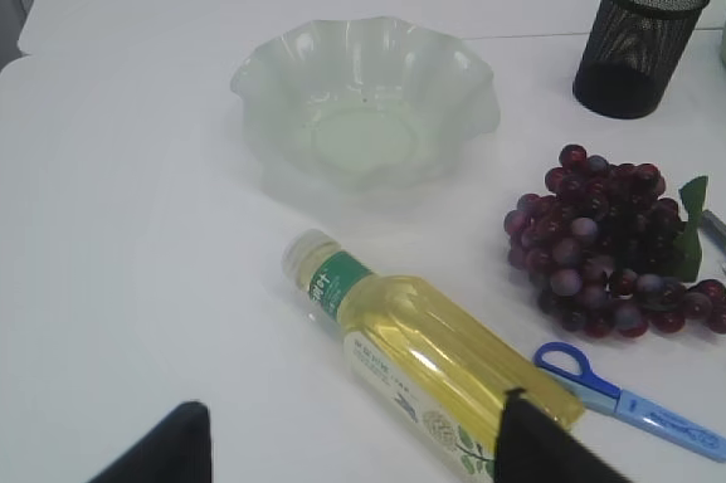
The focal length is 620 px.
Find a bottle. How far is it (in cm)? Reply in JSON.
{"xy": [443, 370], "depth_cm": 34.1}
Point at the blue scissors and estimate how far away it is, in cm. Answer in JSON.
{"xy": [599, 395], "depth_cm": 38.6}
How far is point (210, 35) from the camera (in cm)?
65.1
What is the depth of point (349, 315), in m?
0.373
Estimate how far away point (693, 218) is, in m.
0.415
